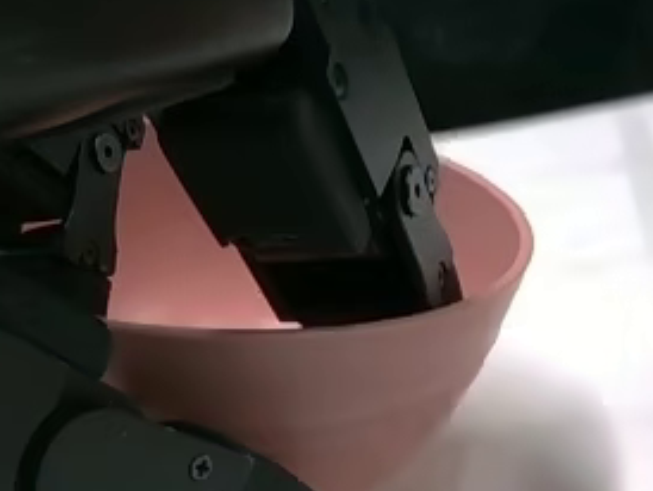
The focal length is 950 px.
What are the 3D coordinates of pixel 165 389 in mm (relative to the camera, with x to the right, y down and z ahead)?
(-22, 20, 130)

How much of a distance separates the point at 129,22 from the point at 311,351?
59 millimetres

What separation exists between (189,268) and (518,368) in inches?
3.62

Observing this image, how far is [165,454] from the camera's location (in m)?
0.108

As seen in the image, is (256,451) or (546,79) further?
(546,79)

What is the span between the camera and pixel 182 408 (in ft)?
0.429

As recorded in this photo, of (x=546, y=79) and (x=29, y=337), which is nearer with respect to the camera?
(x=29, y=337)

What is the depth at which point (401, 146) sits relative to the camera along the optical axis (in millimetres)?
137

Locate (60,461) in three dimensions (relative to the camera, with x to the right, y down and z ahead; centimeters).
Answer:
(-2.8, 2.2, 9.7)

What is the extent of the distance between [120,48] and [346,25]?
5.0cm

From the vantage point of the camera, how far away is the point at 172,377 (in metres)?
0.128

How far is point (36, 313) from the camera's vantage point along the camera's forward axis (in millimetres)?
103

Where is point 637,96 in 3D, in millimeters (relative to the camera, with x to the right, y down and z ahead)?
(252, -120, 776)

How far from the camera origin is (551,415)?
22.4cm

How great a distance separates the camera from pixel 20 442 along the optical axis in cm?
9.4

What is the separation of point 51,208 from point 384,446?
0.059 meters

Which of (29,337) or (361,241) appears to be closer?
(29,337)

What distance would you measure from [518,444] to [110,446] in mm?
134

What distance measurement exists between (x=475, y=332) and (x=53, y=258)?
0.062 metres

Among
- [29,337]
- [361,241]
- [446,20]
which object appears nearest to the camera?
[29,337]

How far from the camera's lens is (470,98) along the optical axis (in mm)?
787

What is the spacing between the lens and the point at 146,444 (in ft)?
0.348

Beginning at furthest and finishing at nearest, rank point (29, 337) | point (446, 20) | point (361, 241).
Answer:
point (446, 20)
point (361, 241)
point (29, 337)
